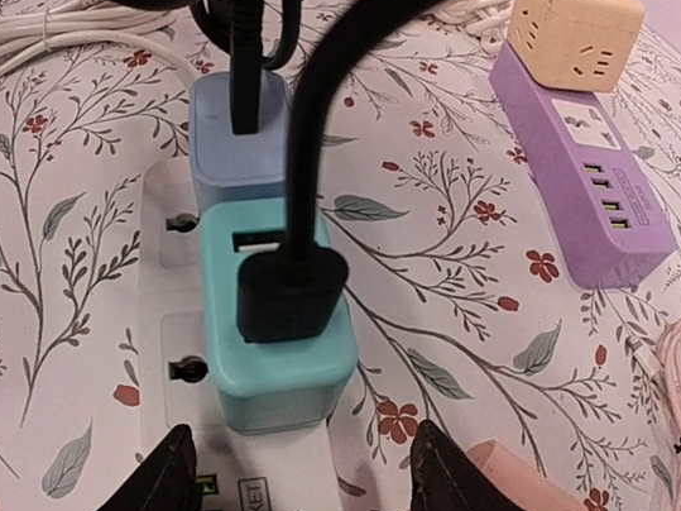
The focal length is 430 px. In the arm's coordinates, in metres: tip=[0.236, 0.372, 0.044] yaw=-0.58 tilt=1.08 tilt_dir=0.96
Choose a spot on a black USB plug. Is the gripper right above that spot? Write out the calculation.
Black USB plug: at (289, 294)
Going straight down, the gripper lands at: (301, 445)
Offset right in the image: about -0.003 m
Offset up in the image: about 0.014 m
Image right, in the arm's axes = (cos(yaw), sin(yaw)) = (cos(-0.58), sin(-0.58)) = (0.836, -0.548)
Image up, in the arm's axes = (-sin(yaw), cos(yaw)) = (0.548, 0.836)
Move = offset right * image right + offset up * image up = -0.003 * (0.836, -0.548) + 0.014 * (0.548, 0.836) = (0.005, 0.013) m
Target = tip + move = (0.236, 0.372) + (0.005, 0.013) = (0.241, 0.385) m
Distance to move = sqrt(0.005^2 + 0.013^2) = 0.014 m
Lined up (within 0.02 m)? 0.014 < 0.02, so yes
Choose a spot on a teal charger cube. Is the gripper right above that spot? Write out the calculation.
Teal charger cube: at (277, 357)
Going straight down, the gripper lands at: (301, 445)
Offset right in the image: about -0.005 m
Offset up in the image: about 0.010 m
Image right, in the arm's axes = (cos(yaw), sin(yaw)) = (cos(-0.58), sin(-0.58)) = (0.836, -0.548)
Image up, in the arm's axes = (-sin(yaw), cos(yaw)) = (0.548, 0.836)
Move = offset right * image right + offset up * image up = -0.005 * (0.836, -0.548) + 0.010 * (0.548, 0.836) = (0.001, 0.011) m
Target = tip + move = (0.236, 0.372) + (0.001, 0.011) = (0.237, 0.383) m
Distance to move = sqrt(0.001^2 + 0.011^2) = 0.011 m
Lined up (within 0.02 m)? 0.011 < 0.02, so yes
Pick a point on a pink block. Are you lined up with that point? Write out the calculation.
Pink block: at (523, 490)
Going straight down, the gripper lands at: (301, 445)
Offset right in the image: about 0.063 m
Offset up in the image: about -0.020 m
Image right, in the arm's axes = (cos(yaw), sin(yaw)) = (cos(-0.58), sin(-0.58)) = (0.836, -0.548)
Image up, in the arm's axes = (-sin(yaw), cos(yaw)) = (0.548, 0.836)
Move = offset right * image right + offset up * image up = 0.063 * (0.836, -0.548) + (-0.020) * (0.548, 0.836) = (0.042, -0.051) m
Target = tip + move = (0.236, 0.372) + (0.042, -0.051) = (0.278, 0.321) m
Distance to move = sqrt(0.042^2 + (-0.051)^2) = 0.066 m
Lined up (within 0.02 m)? 0.066 >= 0.02, so no
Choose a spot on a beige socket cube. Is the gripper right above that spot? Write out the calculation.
Beige socket cube: at (580, 3)
Going straight down, the gripper lands at: (301, 445)
Offset right in the image: about 0.132 m
Offset up in the image: about 0.156 m
Image right, in the arm's axes = (cos(yaw), sin(yaw)) = (cos(-0.58), sin(-0.58)) = (0.836, -0.548)
Image up, in the arm's axes = (-sin(yaw), cos(yaw)) = (0.548, 0.836)
Move = offset right * image right + offset up * image up = 0.132 * (0.836, -0.548) + 0.156 * (0.548, 0.836) = (0.196, 0.058) m
Target = tip + move = (0.236, 0.372) + (0.196, 0.058) = (0.432, 0.430) m
Distance to move = sqrt(0.196^2 + 0.058^2) = 0.204 m
Lined up (within 0.02 m)? 0.204 >= 0.02, so no
